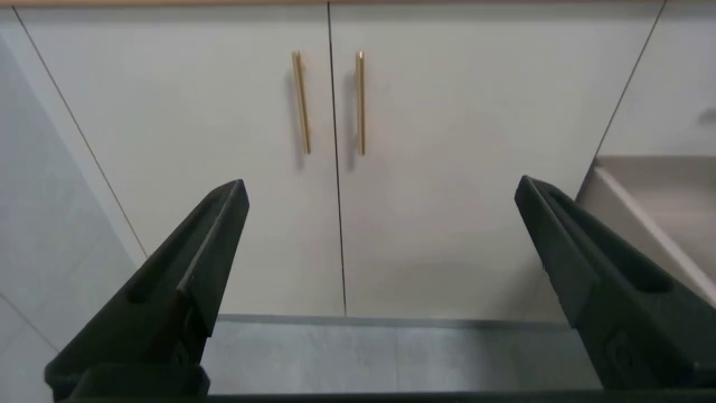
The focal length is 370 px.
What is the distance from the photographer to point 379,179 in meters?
0.60

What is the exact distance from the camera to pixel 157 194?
0.64 meters

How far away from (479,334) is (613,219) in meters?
0.49

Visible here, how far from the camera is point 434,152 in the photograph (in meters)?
0.56

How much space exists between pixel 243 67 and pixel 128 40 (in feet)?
0.50

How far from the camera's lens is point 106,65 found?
497 millimetres

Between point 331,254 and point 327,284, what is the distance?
0.313ft

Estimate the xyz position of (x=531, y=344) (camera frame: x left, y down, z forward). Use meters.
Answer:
(-0.435, 0.337, 0.900)

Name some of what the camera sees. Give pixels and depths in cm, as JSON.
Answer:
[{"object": "cupboard doors", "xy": [449, 168], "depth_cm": 58.3}]

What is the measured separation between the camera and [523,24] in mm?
444

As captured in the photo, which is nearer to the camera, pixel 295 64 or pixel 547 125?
pixel 295 64

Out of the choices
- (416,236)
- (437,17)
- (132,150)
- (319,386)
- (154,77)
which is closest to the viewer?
(437,17)

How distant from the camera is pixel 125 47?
48.0 centimetres

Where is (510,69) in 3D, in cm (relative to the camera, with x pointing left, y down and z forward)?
(-20.4, -18.3, 48.1)

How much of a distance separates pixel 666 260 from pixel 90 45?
783mm

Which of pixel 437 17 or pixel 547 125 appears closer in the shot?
pixel 437 17

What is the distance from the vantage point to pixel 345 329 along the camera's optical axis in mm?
935

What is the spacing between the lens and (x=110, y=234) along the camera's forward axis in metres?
0.68
